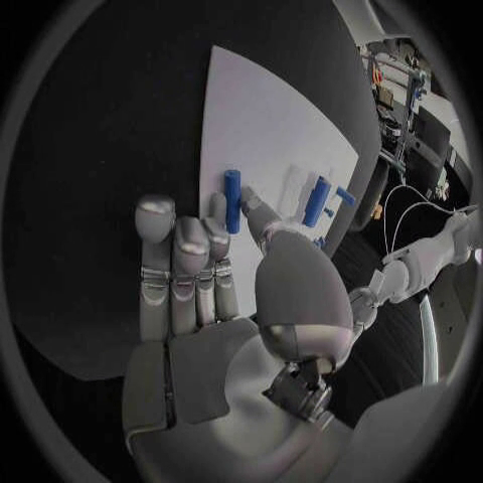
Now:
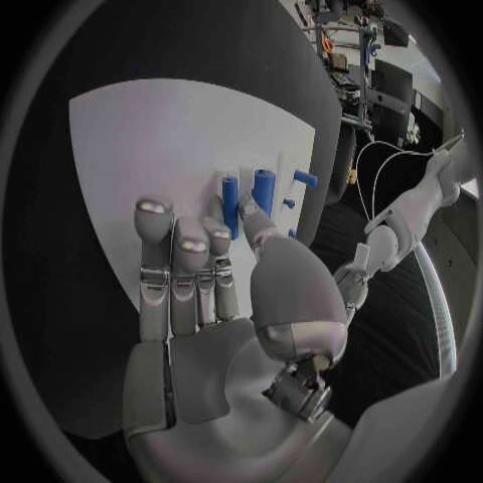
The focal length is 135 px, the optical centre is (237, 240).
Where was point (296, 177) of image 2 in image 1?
[338, 192]
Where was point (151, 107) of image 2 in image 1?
[272, 90]
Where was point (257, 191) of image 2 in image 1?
[317, 190]
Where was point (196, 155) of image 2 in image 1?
[288, 143]
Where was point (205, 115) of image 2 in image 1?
[300, 116]
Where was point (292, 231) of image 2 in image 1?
[321, 240]
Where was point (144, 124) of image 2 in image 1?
[265, 100]
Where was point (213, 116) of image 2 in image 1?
[304, 120]
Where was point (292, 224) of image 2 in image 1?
[323, 233]
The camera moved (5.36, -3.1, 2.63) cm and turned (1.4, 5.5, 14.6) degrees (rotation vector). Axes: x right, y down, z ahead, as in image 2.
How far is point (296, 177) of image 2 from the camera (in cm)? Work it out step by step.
Same point in image 1: (338, 192)
Lens distortion: too large to triangulate
Depth by eye ≈ 21.7 cm
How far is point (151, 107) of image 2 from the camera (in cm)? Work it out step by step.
Same point in image 1: (272, 90)
Lens distortion: too large to triangulate
Depth by eye ≈ 6.4 cm
